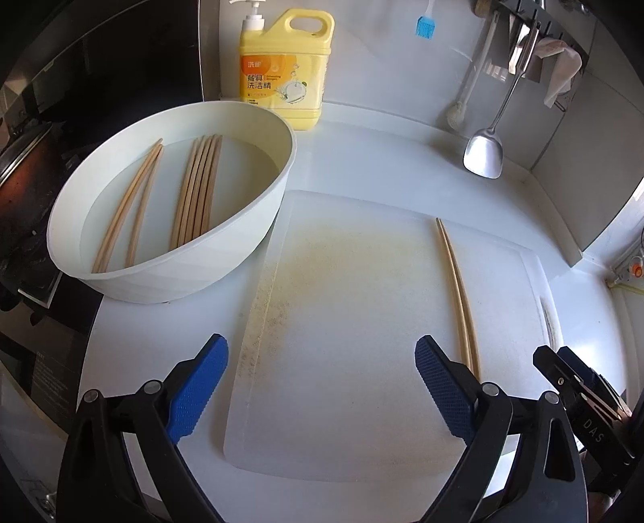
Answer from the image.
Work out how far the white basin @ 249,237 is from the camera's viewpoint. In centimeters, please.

18.5 cm

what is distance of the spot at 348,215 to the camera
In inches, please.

10.2 in

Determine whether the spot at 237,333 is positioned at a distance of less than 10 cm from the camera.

No

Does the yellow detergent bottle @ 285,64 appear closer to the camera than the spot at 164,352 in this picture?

No

